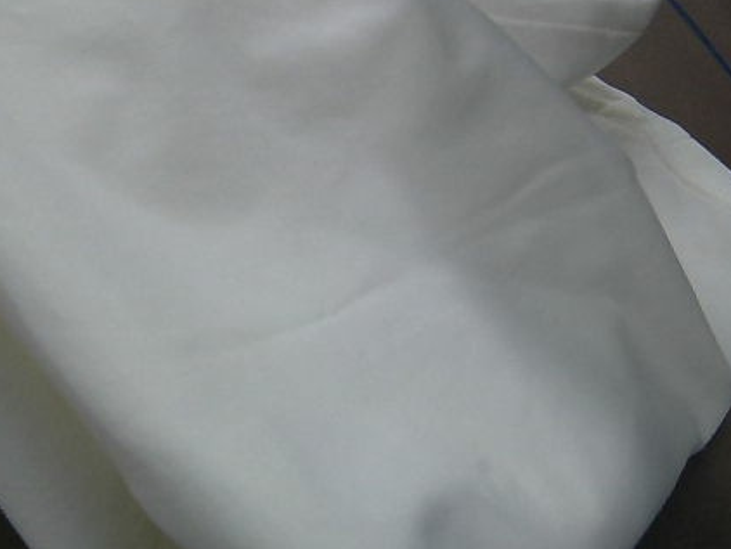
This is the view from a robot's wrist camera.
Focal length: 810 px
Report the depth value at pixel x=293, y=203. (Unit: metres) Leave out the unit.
0.235
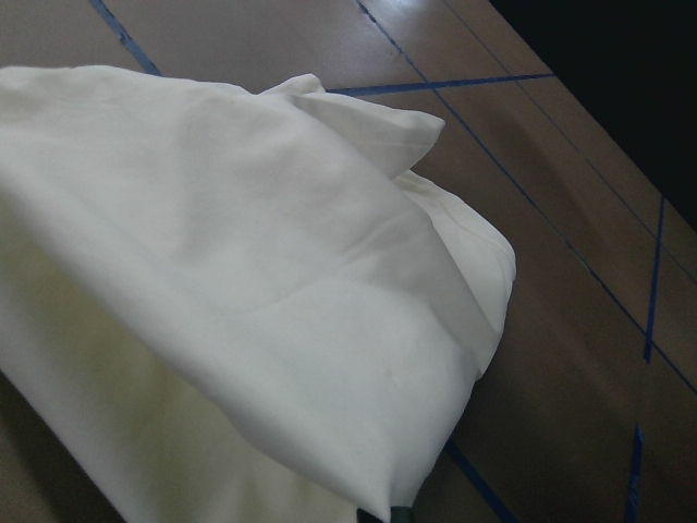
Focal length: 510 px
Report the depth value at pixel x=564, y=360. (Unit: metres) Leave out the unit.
0.426
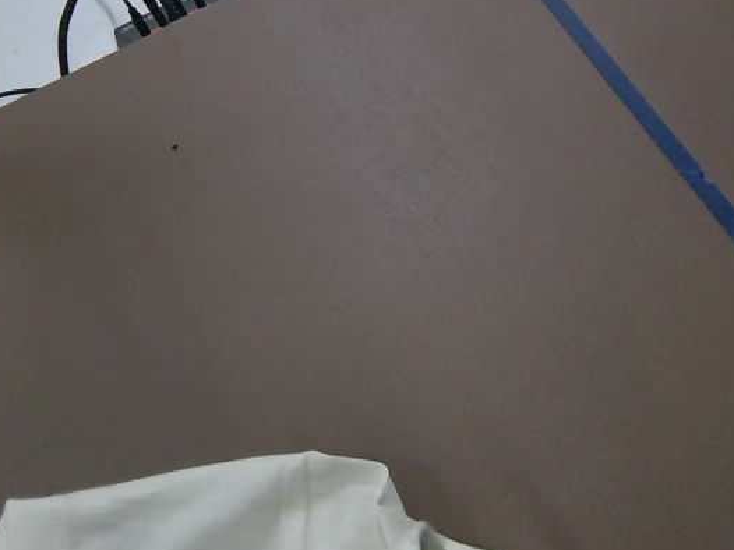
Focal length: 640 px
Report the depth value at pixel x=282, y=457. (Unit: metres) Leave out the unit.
0.276
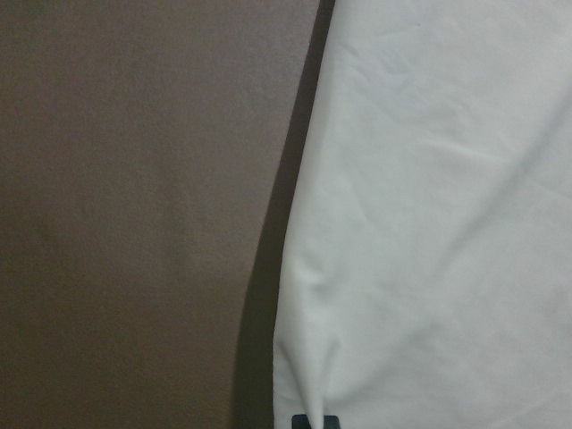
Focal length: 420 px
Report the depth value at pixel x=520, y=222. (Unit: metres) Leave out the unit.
0.218
